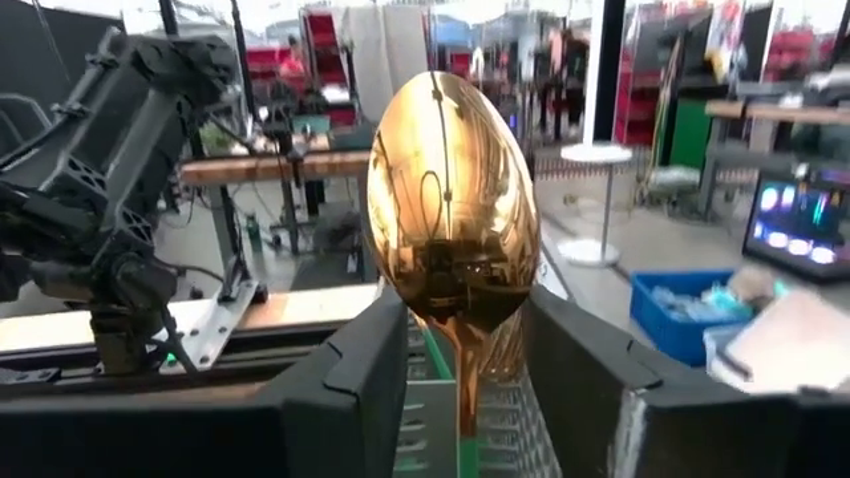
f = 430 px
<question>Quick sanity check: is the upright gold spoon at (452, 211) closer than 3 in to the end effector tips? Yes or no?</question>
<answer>yes</answer>
